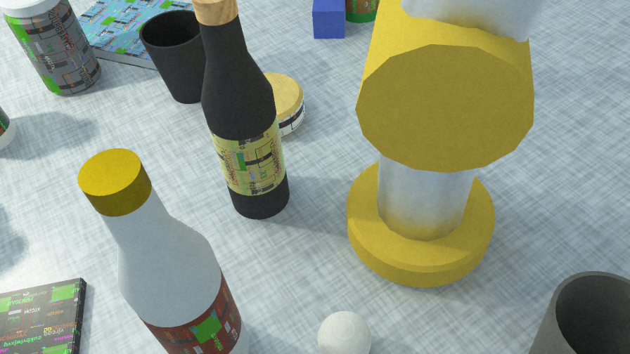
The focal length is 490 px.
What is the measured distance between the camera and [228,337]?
0.358 metres

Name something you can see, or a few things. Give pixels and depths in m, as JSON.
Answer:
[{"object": "ball", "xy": [344, 334], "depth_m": 0.373}, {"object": "cube", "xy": [328, 19], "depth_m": 0.659}, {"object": "bottle", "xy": [240, 114], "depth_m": 0.388}]

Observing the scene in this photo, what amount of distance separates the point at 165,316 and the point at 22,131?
1.402 feet

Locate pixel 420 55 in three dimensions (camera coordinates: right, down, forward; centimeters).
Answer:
(5.6, -6.5, 26.3)

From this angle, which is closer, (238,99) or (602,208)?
(238,99)

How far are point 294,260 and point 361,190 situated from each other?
92mm

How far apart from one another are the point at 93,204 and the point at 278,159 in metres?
0.229

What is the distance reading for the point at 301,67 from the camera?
2.123ft

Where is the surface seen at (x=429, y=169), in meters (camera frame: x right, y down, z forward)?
(0.077, -0.005, 0.331)

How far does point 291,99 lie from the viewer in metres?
0.556

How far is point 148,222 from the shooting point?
0.254m

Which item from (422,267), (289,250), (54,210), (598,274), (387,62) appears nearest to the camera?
(387,62)

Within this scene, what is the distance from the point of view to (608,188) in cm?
49.5

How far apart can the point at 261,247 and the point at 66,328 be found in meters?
0.180

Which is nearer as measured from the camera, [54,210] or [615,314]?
[615,314]

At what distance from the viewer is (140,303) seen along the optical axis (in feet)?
0.947

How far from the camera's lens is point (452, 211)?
40.0 centimetres

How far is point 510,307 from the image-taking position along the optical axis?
42.2 centimetres
